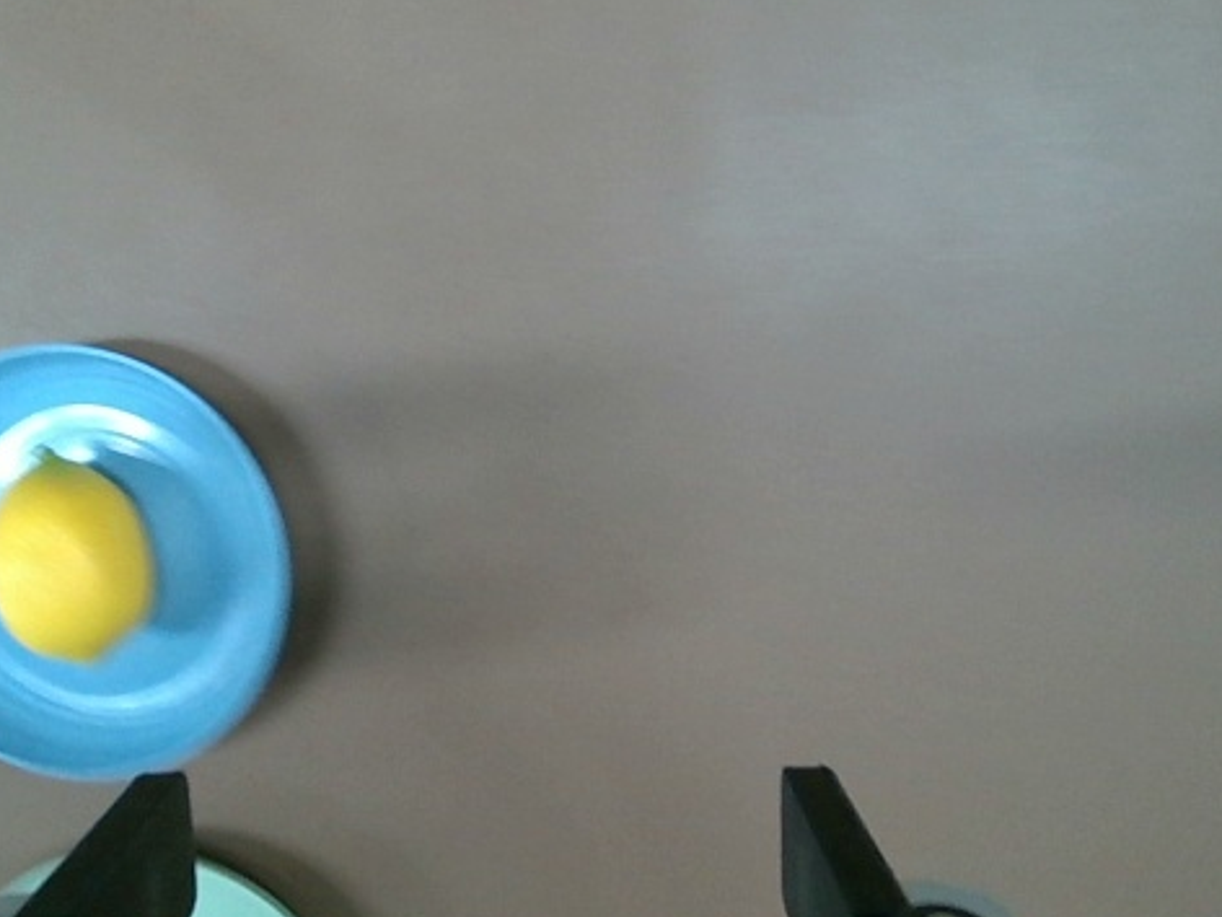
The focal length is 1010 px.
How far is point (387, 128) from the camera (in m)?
0.415
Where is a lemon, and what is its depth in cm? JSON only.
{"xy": [68, 560], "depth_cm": 38.7}
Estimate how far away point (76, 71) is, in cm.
42.4
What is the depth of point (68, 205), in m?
0.431
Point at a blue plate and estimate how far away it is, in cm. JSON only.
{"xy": [213, 674], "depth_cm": 44.2}
